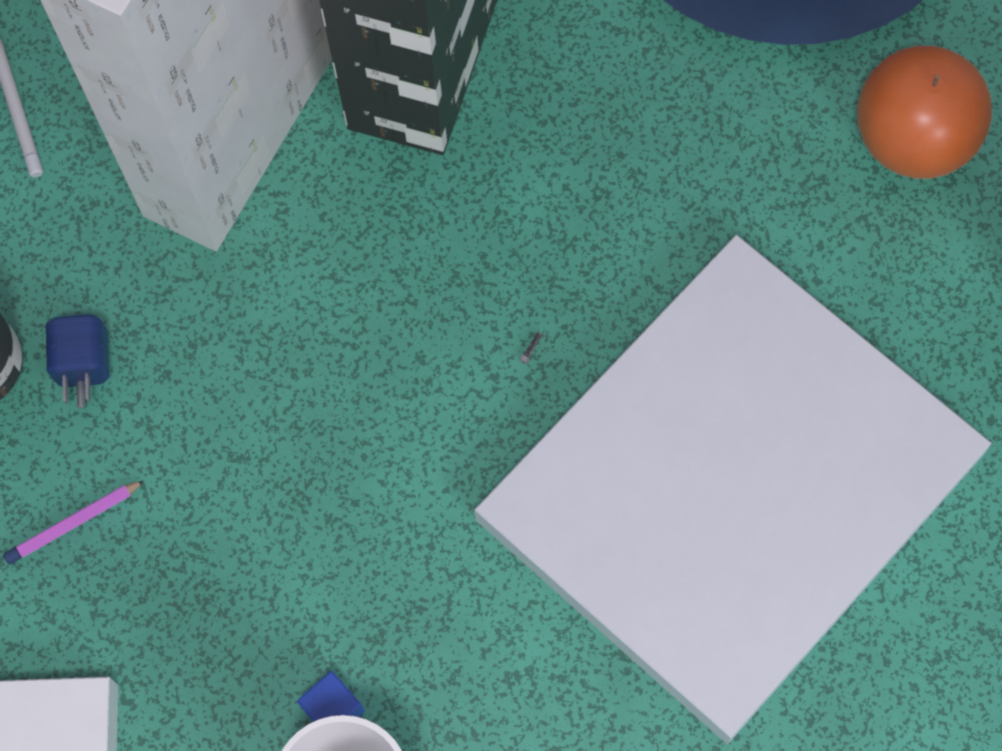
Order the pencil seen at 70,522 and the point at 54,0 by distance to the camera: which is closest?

The point at 54,0

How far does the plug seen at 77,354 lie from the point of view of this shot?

1190 mm

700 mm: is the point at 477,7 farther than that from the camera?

Yes

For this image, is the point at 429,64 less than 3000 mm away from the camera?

Yes

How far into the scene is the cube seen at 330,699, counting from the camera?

1133 mm

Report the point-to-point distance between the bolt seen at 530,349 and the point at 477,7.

201 mm

